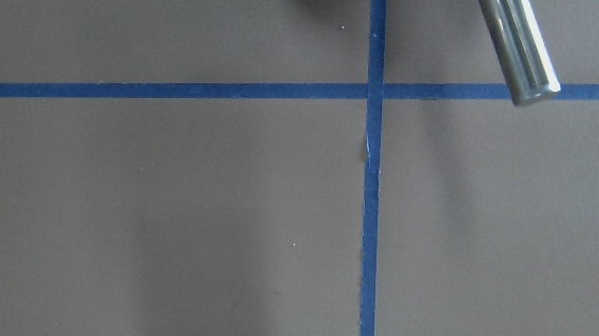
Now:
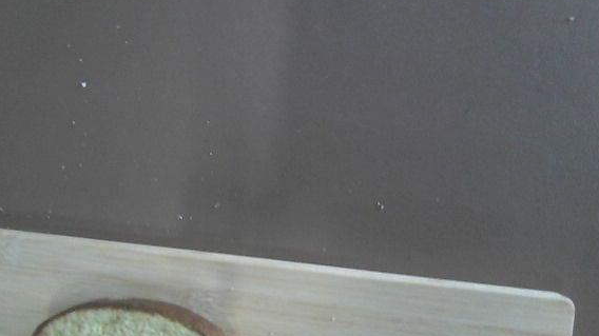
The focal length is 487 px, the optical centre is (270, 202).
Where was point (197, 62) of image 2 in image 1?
[43, 281]
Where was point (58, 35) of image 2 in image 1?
out of view
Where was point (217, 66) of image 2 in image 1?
[58, 284]
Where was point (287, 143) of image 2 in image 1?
out of view
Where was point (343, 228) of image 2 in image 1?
out of view
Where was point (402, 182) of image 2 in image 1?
out of view
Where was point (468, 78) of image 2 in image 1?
[232, 286]
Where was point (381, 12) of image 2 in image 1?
[168, 242]
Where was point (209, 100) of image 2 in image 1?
[54, 308]
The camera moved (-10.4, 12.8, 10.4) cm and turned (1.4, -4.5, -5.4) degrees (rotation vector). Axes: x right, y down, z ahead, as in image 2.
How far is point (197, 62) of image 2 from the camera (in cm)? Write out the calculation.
Same point in image 1: (43, 281)
Lens distortion: small
With the camera's turn undone = (43, 281) rotated by (-1.4, 4.5, 5.4) degrees = (81, 271)
Parallax in y = 271 - 62 = 209 px
Pixels from centre = 271 - 202 = 69 px
Depth = (focal length * move down - pixels from centre * move ahead) / parallax = (487 * 12.8 - 69 * 10.4) / 209 = (6233.6 - 717.6) / 209 = 5516 / 209 = 26.4 cm
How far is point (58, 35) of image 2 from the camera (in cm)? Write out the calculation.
Same point in image 1: out of view, so can't triangulate
Depth by eye ~ 27.5 cm
